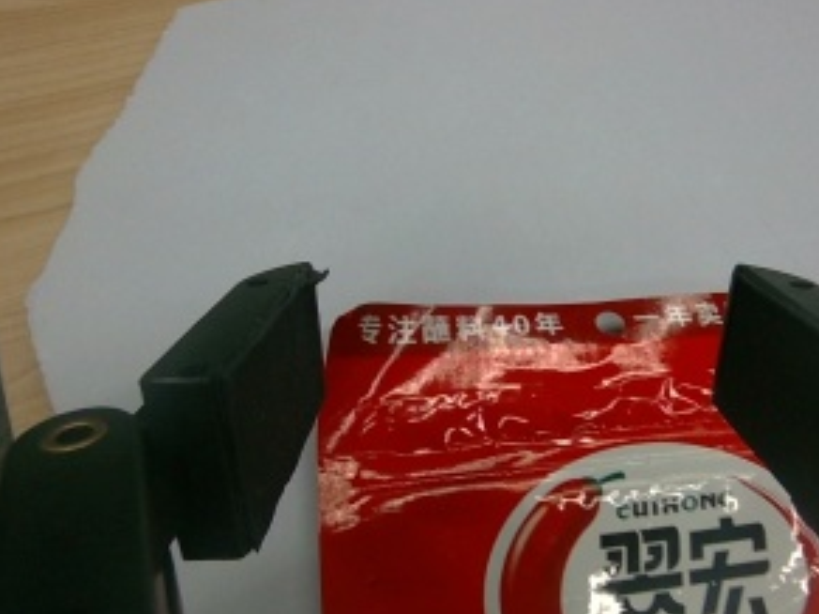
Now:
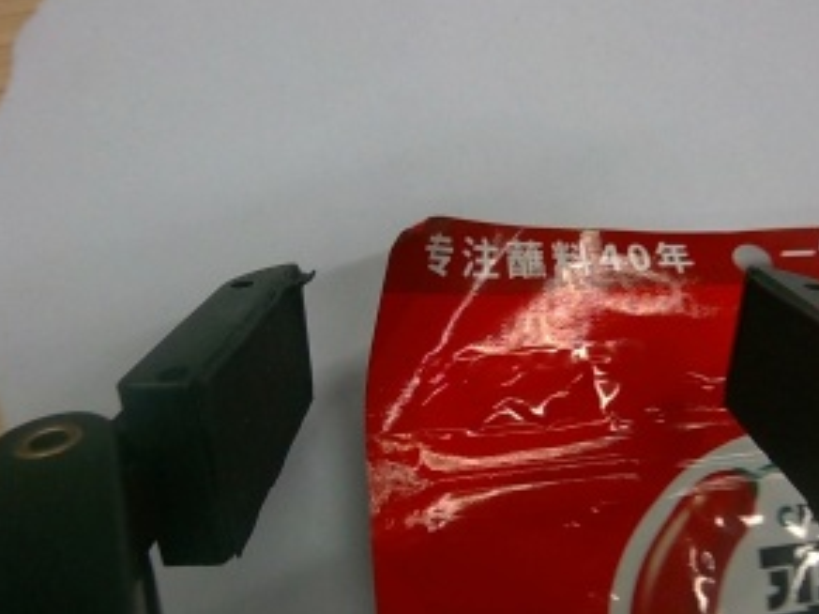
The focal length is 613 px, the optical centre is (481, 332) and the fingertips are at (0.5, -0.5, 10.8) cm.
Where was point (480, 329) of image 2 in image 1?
[400, 381]
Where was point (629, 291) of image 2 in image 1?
[513, 350]
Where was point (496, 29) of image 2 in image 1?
[431, 150]
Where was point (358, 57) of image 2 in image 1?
[325, 178]
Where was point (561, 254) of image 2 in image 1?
[462, 324]
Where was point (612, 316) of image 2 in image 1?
[500, 369]
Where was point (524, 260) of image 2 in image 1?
[435, 329]
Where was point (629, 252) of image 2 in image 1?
[514, 320]
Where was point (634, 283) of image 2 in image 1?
[517, 343]
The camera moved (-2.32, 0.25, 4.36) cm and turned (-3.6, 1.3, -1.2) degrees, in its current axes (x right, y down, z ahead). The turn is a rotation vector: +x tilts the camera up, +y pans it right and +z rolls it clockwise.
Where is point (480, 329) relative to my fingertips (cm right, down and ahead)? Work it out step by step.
In image 1: (400, 381)
Lens distortion: small
Without the rotation = (400, 381) rotated by (3.6, -1.3, 1.2) degrees = (385, 341)
Parallax in x = 385 - 480 = -95 px
Pixels from centre = 385 - 481 = -96 px
Depth = (focal length * move right - pixels from centre * move ahead) / parallax = (613 * (-2.32) - (-96) * 4.36) / (-95) = (-1422.16 - (-418.56)) / (-95) = -1003.6 / (-95) = 10.6 cm
Right of the camera = (x - centre x) * depth / focal length = (480 - 481) * 10.6 / 613 = 0.0 cm
Down from the camera = (y - centre y) * depth / focal length = (329 - 332) * 10.6 / 613 = -0.1 cm
Offset = (right, down, depth) - fingertips = (0.0, -0.1, 10.6) - (0.5, -0.5, 10.8) = (-0.5, 0.4, -0.2) cm
Between the fingers? yes
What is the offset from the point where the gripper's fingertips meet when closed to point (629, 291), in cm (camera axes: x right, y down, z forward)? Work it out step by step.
In image 1: (513, 350)
Lens distortion: small
Without the rotation = (513, 350) rotated by (3.6, -1.3, 1.2) degrees = (499, 312)
Parallax in x = 499 - 629 = -130 px
Pixels from centre = 499 - 481 = 18 px
Depth = (focal length * move right - pixels from centre * move ahead) / parallax = (613 * (-2.32) - 18 * 4.36) / (-130) = (-1422.16 - 78.48) / (-130) = -1500.64 / (-130) = 11.5 cm
Right of the camera = (x - centre x) * depth / focal length = (629 - 481) * 11.5 / 613 = 2.8 cm
Down from the camera = (y - centre y) * depth / focal length = (291 - 332) * 11.5 / 613 = -0.8 cm
Offset = (right, down, depth) - fingertips = (2.8, -0.8, 11.5) - (0.5, -0.5, 10.8) = (2.3, -0.3, 0.7) cm
Between the fingers? maybe
